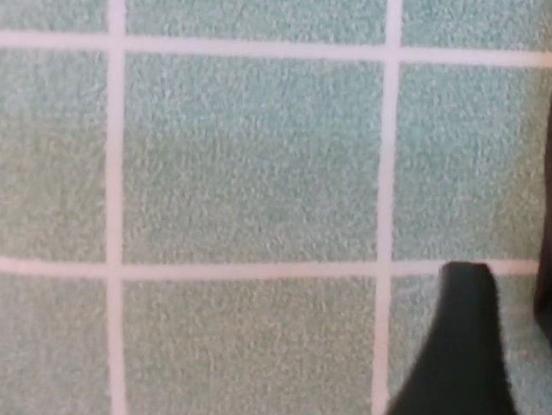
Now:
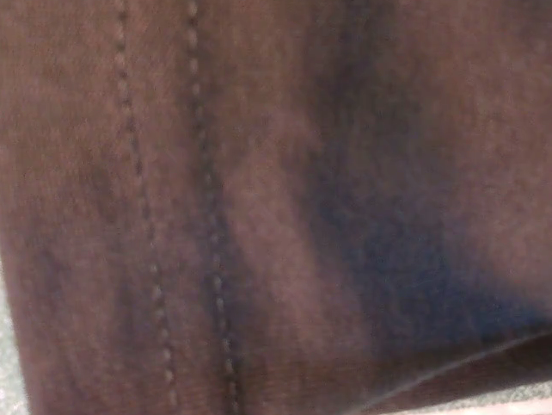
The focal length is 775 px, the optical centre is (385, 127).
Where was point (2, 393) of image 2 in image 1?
out of view
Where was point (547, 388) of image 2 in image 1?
out of view
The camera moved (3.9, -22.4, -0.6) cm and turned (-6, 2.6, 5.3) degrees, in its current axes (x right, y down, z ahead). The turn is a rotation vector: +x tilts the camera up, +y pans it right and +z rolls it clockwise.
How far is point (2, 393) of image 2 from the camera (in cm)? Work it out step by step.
Match in image 1: out of view, so can't triangulate
Estimated depth ≈ 9.6 cm
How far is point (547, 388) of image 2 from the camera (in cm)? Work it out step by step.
Match in image 1: out of view, so can't triangulate
Estimated depth ≈ 11.0 cm
